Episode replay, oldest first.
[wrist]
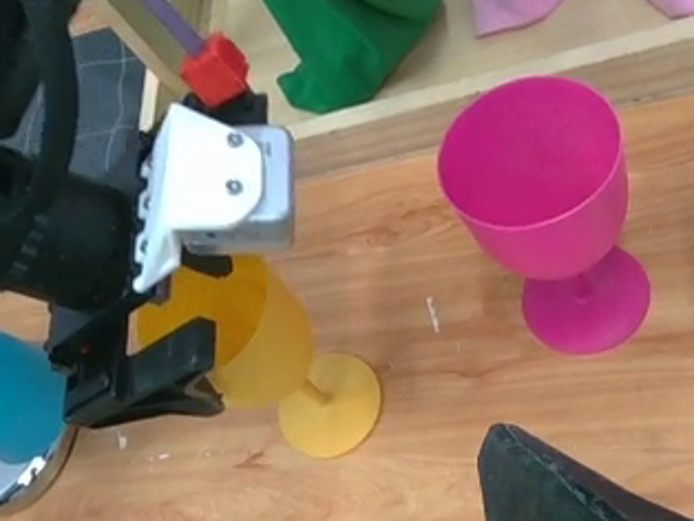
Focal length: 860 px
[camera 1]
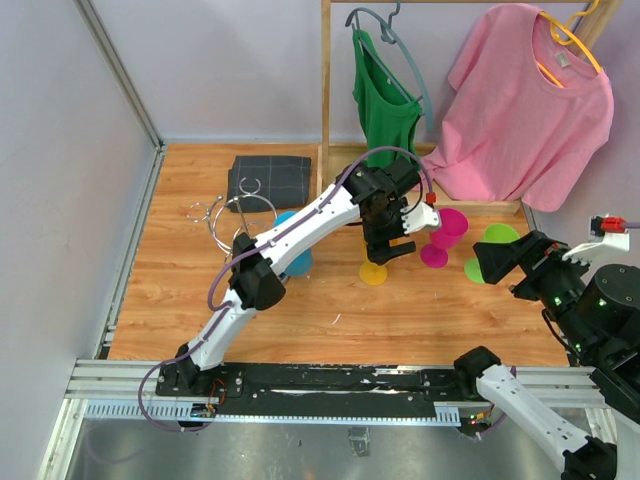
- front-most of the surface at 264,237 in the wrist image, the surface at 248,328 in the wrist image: The surface at 264,237 in the wrist image
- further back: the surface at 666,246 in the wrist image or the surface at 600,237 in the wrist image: The surface at 666,246 in the wrist image
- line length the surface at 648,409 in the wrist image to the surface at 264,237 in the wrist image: 28.8 centimeters
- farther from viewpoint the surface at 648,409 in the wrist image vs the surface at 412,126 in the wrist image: The surface at 412,126 in the wrist image
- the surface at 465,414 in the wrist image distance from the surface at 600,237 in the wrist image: 16.6 centimeters
